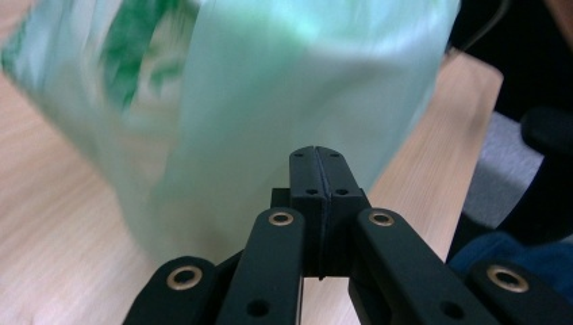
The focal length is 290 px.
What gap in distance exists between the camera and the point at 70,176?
0.21 m

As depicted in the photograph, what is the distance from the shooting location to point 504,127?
1.44 m

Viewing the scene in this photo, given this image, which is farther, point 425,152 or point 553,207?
point 553,207

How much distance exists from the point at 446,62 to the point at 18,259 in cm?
50.9

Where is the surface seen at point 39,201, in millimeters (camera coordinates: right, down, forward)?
(-168, 26, 198)

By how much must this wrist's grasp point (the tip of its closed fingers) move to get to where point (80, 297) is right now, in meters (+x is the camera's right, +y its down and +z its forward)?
(-0.129, 0.070, 0.055)

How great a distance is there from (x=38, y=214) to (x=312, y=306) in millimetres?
190

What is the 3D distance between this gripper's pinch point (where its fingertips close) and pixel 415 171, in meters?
0.20

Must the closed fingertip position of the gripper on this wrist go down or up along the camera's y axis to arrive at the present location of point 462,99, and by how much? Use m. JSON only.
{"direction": "up", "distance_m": 0.088}

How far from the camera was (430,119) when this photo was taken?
332 mm

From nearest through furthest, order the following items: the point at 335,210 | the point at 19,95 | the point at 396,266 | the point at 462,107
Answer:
the point at 396,266
the point at 335,210
the point at 19,95
the point at 462,107

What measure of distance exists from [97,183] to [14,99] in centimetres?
11.9

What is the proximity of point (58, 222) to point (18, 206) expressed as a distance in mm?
30

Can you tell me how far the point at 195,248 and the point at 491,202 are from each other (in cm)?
126.3

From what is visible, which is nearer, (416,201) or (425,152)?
(416,201)

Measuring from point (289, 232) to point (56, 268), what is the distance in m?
0.18

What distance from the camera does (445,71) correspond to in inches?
16.14

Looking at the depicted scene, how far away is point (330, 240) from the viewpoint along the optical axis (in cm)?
8.1

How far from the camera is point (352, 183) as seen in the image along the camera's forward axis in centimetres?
8.5

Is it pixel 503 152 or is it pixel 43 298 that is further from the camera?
pixel 503 152

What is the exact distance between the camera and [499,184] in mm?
1183

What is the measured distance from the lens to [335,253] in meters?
0.08

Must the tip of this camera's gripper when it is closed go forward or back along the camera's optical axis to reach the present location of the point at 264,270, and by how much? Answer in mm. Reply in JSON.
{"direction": "back", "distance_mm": 57}

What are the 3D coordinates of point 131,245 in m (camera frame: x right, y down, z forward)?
(-0.102, 0.054, 0.191)

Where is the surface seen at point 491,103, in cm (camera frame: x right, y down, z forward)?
(26.7, -7.7, 38.1)

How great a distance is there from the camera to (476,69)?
17.04 inches

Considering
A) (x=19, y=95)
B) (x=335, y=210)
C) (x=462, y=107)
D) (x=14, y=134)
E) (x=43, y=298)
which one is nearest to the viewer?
(x=335, y=210)
